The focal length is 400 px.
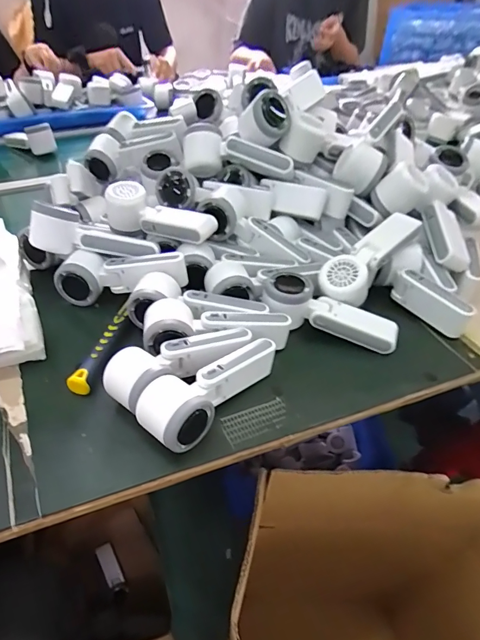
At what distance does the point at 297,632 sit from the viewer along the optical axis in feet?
2.636

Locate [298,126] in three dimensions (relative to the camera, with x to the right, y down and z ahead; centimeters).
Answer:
(7.6, -25.8, 64.4)

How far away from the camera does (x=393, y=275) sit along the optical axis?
1.907 feet

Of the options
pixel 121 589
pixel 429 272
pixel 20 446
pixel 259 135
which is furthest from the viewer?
pixel 121 589

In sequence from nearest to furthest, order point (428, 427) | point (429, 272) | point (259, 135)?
point (429, 272), point (259, 135), point (428, 427)

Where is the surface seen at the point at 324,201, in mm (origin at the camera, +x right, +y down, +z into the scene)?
(112, -153, 620)

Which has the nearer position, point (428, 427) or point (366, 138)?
point (366, 138)

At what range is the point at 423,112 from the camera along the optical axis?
111.8cm

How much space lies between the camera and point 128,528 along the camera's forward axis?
0.913 metres

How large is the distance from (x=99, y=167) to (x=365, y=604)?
1.073 m

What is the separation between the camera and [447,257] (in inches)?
22.30

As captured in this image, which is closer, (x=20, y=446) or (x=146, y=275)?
(x=20, y=446)

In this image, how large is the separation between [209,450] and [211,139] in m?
0.459

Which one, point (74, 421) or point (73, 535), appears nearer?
point (74, 421)

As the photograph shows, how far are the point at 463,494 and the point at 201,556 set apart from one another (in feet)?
2.236

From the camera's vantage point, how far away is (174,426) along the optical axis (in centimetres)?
33.2

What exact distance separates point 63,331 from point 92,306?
5.4cm

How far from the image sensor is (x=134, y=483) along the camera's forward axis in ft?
1.081

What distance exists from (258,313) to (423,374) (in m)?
0.202

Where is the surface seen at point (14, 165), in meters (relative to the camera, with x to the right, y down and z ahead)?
(-0.605, -0.392, 1.102)

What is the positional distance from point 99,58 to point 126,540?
1.522m

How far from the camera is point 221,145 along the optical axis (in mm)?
636

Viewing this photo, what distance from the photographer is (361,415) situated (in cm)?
42.5
